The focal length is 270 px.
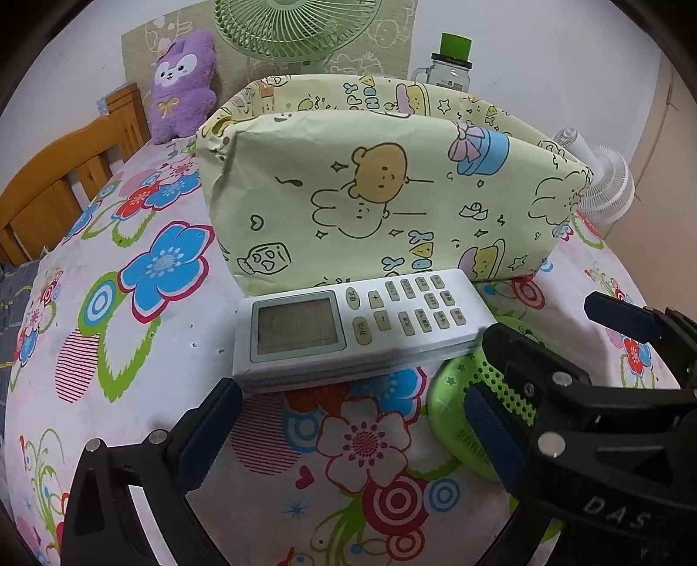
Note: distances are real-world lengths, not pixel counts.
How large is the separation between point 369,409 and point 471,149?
4.56 inches

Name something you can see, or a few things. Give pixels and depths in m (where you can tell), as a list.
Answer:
- flowered tablecloth (130, 348): 0.119 m
- white remote (357, 327): 0.110 m
- purple plush (185, 87)

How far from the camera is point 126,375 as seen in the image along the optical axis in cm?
11.0

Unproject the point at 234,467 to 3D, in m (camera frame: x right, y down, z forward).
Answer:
(-0.051, 0.072, 0.094)

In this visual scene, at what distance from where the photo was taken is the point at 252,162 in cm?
7.1

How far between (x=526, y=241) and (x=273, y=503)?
183 millimetres

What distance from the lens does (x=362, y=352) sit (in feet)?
0.337

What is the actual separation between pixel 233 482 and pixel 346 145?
13.7cm

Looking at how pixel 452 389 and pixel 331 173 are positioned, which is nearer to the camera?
pixel 331 173

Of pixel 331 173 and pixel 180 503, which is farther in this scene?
pixel 331 173

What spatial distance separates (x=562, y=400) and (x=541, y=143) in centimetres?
16.4

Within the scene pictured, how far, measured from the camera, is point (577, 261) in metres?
0.192

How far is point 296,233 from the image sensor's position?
101 mm

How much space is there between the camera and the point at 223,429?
0.086m

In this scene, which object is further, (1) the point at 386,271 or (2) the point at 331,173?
(1) the point at 386,271

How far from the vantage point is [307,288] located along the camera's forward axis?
13.1 cm

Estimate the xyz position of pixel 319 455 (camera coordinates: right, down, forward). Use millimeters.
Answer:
(-13, 65, 102)

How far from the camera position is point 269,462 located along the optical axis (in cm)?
9.8
